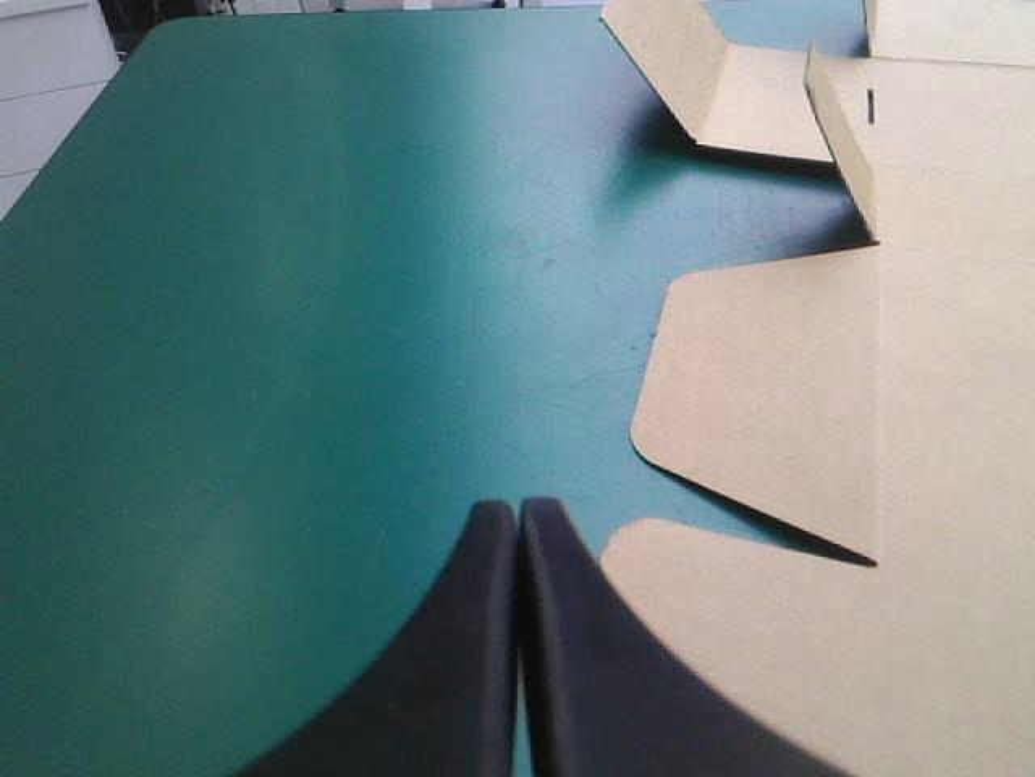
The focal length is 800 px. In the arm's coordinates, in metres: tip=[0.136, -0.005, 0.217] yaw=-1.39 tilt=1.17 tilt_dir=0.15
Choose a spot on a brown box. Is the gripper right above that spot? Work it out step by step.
Brown box: at (906, 649)
Spot straight below the gripper: below the picture
Gap right in the picture ≈ 0.136 m
Gap up in the picture ≈ 0.056 m
Picture right, in the arm's axes = (cos(yaw), sin(yaw)) = (cos(-1.39), sin(-1.39)) = (0.180, -0.984)
Picture up, in the arm's axes = (-sin(yaw), cos(yaw)) = (0.984, 0.180)
Move = gap right · picture right + gap up · picture up = 0.136 · (0.180, -0.984) + 0.056 · (0.984, 0.180) = (0.080, -0.124) m
Target = tip + move = (0.136, -0.005) + (0.080, -0.124) = (0.216, -0.129) m
Distance to move = √(0.080² + (-0.124)²) = 0.148 m
Lined up (within 0.02 m)? 0.148 ≥ 0.02, so no
